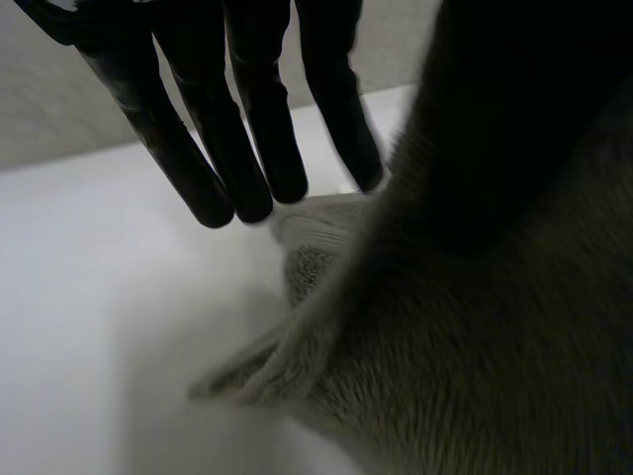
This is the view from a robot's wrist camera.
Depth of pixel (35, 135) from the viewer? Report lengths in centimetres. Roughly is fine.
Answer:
50
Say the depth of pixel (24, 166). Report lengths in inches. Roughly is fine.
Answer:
20
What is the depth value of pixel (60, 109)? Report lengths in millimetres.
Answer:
501
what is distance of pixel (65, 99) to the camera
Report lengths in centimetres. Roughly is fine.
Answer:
50
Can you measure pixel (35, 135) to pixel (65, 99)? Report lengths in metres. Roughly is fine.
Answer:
0.06
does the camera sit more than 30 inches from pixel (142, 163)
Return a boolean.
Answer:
false
